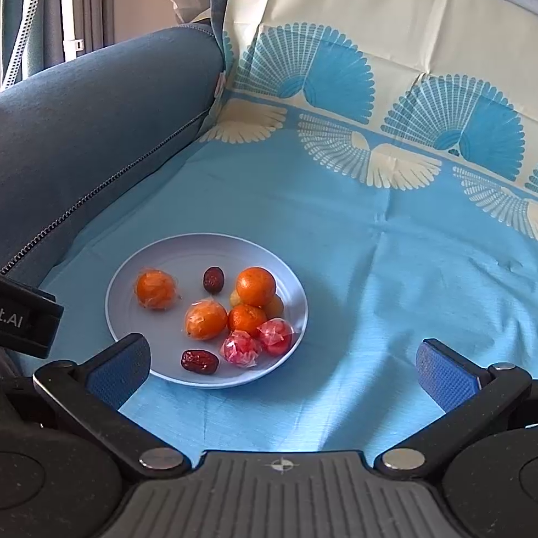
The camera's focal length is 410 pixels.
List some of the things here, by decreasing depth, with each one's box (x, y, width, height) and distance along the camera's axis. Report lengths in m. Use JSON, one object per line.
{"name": "white plate", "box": [105, 233, 203, 155], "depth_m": 0.442}
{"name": "dried red date", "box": [203, 267, 22, 27], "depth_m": 0.417}
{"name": "orange fruit", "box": [262, 294, 22, 26], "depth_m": 0.396}
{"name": "orange fruit", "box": [134, 270, 44, 40], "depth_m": 0.376}
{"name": "orange fruit", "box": [236, 267, 40, 40], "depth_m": 0.376}
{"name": "orange fruit", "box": [228, 304, 39, 32], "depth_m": 0.371}
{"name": "orange fruit", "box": [184, 300, 44, 40], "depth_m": 0.361}
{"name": "red wrapped candy", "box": [257, 318, 36, 39], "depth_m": 0.356}
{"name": "red wrapped candy", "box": [221, 330, 40, 38], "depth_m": 0.346}
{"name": "dried red date", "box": [181, 350, 38, 25], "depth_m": 0.339}

